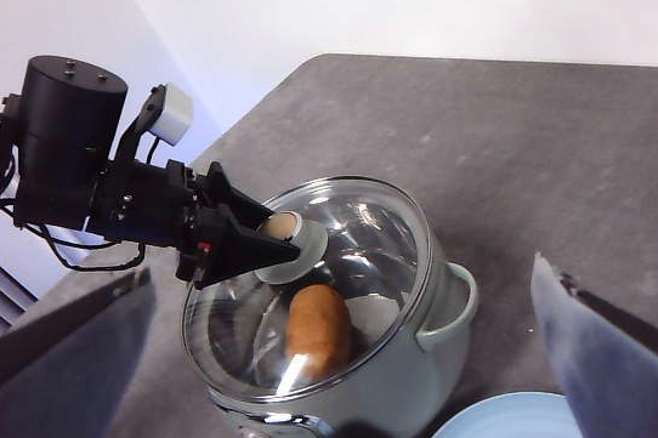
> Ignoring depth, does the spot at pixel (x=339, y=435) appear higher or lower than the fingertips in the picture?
lower
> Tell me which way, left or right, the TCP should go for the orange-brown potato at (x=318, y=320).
left
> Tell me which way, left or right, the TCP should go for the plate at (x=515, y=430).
right
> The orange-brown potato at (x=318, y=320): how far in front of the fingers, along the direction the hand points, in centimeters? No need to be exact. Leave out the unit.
29
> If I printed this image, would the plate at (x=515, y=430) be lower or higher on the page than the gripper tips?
lower
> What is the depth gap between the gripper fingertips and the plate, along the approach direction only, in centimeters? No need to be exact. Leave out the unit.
23
